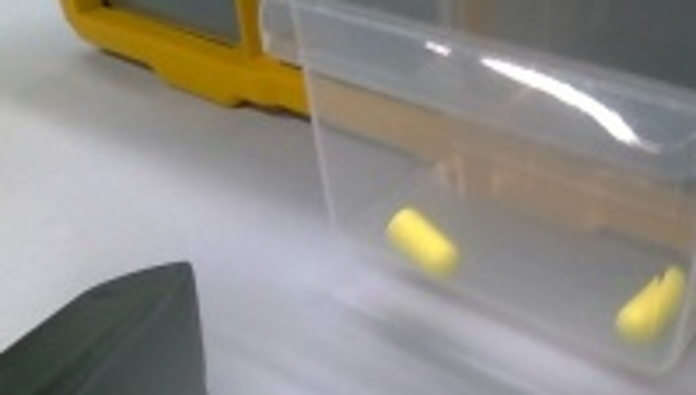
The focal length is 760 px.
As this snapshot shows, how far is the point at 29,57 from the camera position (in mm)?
455

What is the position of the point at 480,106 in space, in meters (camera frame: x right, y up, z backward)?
(0.029, 0.019, -0.161)

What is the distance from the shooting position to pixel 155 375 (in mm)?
84

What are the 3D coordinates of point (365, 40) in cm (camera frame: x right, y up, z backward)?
(0.5, 3.6, -17.9)

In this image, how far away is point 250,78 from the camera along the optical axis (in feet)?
1.179

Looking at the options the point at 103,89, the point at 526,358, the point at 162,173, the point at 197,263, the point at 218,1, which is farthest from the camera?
the point at 103,89

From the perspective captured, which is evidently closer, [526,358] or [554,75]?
[554,75]

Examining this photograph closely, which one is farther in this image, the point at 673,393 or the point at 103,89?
the point at 103,89

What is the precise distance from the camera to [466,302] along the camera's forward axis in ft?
0.810

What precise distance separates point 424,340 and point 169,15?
24.4 centimetres

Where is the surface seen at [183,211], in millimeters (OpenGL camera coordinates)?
(-61, -6, -310)

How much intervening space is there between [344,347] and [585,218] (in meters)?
0.096

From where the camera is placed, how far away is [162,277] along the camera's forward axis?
0.090 meters

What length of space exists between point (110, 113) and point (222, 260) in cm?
13.9

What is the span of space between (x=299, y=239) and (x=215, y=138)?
0.301ft

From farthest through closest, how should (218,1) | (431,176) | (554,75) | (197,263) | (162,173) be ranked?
(218,1), (162,173), (197,263), (431,176), (554,75)

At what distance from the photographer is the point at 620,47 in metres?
0.228

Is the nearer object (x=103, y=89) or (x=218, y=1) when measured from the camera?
(x=218, y=1)

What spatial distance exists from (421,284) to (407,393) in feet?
0.161

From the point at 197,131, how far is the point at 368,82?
19.8cm

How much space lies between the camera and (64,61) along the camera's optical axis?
1.460 feet

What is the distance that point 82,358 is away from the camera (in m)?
0.075

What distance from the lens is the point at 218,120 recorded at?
37.1 cm
